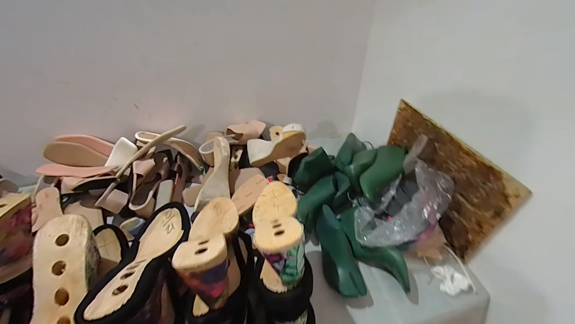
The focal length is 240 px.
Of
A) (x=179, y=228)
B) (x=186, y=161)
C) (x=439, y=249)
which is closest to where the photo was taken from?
(x=179, y=228)

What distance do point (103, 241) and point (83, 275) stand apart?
0.264 ft

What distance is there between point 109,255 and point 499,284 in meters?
0.84

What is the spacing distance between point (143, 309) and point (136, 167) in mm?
510

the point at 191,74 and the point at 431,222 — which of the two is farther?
the point at 191,74

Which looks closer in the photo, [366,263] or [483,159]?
[483,159]

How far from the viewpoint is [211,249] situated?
276 mm

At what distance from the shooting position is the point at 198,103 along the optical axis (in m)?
0.80

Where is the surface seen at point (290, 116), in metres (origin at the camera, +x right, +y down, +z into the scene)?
(0.010, -0.165, 0.877)

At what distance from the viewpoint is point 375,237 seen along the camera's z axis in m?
0.55

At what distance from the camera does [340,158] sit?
782mm

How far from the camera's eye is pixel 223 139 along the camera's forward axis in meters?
0.71

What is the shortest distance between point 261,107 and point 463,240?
68.1cm

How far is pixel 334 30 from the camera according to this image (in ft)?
2.80

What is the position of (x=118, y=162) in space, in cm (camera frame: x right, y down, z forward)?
(-54.7, 0.1, 78.2)

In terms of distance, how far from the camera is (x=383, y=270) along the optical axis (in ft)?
1.92

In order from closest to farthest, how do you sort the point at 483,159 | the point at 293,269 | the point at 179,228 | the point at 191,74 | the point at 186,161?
the point at 293,269 → the point at 179,228 → the point at 483,159 → the point at 191,74 → the point at 186,161

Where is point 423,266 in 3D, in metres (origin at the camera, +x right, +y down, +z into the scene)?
(0.327, 0.250, 0.580)

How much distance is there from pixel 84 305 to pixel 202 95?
661 millimetres

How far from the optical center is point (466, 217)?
55.0cm

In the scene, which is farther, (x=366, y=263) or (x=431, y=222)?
(x=366, y=263)

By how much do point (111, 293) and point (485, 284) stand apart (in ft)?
2.59

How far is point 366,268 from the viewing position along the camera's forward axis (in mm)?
584
